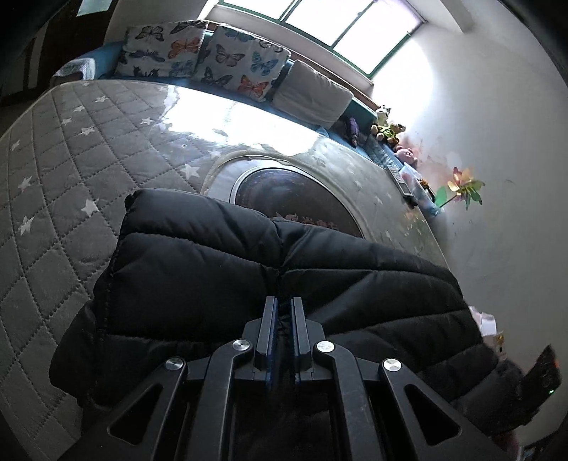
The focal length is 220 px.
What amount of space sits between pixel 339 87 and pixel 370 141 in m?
0.710

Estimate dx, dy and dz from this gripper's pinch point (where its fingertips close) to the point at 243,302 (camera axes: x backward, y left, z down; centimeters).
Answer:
(-0.3, 2.6, 0.4)

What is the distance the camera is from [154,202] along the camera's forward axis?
131 mm

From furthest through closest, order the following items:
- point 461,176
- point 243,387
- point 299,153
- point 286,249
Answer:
point 461,176 → point 299,153 → point 286,249 → point 243,387

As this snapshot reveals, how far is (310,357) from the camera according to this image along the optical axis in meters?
0.073

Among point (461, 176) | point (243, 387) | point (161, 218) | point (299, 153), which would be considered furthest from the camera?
point (461, 176)

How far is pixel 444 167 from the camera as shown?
5.035ft

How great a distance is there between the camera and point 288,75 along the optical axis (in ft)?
4.593

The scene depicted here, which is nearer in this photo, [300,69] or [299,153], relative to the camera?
[299,153]

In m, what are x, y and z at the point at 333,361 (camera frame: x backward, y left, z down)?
(-0.068, -0.018, 0.043)

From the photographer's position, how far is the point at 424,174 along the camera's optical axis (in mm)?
1722

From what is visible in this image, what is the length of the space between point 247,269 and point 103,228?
0.157 metres

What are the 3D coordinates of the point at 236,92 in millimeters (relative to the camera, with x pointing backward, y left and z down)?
(-1320, 359, -1133)

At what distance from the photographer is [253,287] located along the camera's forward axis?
0.461ft

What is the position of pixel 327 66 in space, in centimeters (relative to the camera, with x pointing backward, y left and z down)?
(-197.5, -52.4, -216.9)

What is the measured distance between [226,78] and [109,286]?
1.733 meters

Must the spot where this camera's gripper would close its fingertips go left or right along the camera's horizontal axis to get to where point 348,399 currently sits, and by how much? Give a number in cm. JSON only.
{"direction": "right", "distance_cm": 1.9}

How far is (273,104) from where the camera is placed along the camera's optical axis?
1.513m

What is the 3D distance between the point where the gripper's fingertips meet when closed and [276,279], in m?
0.027

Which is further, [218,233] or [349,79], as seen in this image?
[349,79]

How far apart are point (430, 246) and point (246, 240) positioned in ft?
2.063

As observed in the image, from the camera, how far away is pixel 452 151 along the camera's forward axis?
1448 mm

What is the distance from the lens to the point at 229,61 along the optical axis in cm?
115.5

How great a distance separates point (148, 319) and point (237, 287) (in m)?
0.060

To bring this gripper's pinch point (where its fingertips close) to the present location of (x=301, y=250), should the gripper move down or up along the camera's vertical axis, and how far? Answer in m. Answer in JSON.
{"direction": "up", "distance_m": 0.029}

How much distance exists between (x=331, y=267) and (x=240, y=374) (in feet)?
0.420

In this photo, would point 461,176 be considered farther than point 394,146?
No
